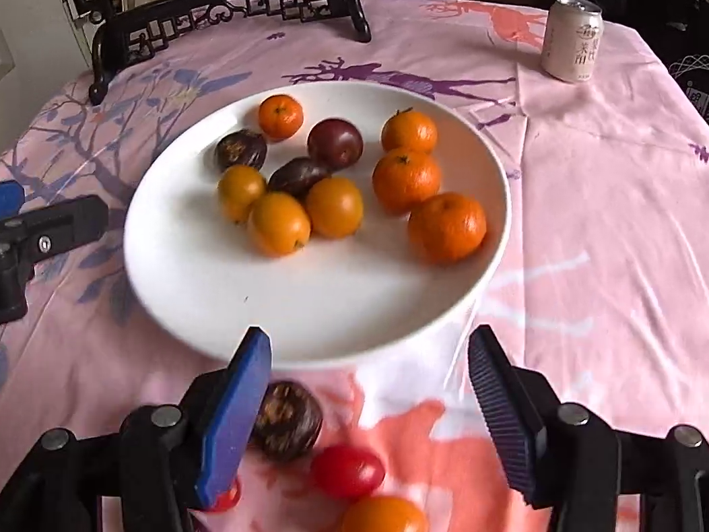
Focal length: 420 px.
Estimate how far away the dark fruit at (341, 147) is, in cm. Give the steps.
Actual size ≈ 4.1 cm
Edge pixels: (312, 129), (359, 158)
Size in pixels = √((359 - 312)² + (158 - 129)²) = 55 px
Distance = focal length · actual size / size in pixels = 420 · 4.1 / 55 = 31.3 cm
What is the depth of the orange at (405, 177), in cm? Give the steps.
Actual size ≈ 4.3 cm
Edge pixels: (376, 196), (433, 159)
Size in pixels = √((433 - 376)² + (196 - 159)²) = 68 px
Distance = focal length · actual size / size in pixels = 420 · 4.3 / 68 = 26.6 cm
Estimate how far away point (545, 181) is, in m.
0.299
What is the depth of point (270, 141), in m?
0.337
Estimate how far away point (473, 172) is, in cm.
28.0
